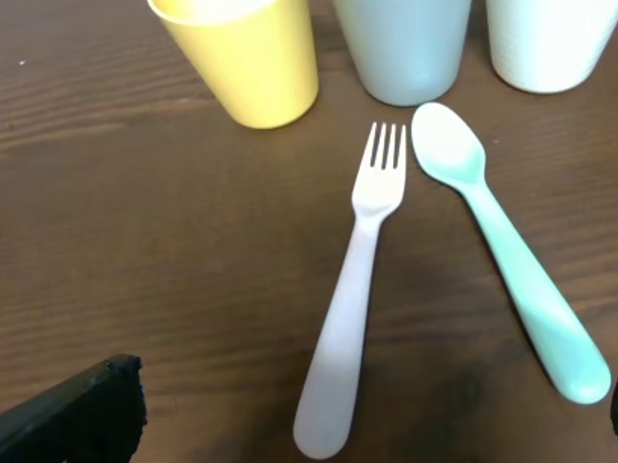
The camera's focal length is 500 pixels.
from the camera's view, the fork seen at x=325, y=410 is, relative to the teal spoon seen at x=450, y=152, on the left.
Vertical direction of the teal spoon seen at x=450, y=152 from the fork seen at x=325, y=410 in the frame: up
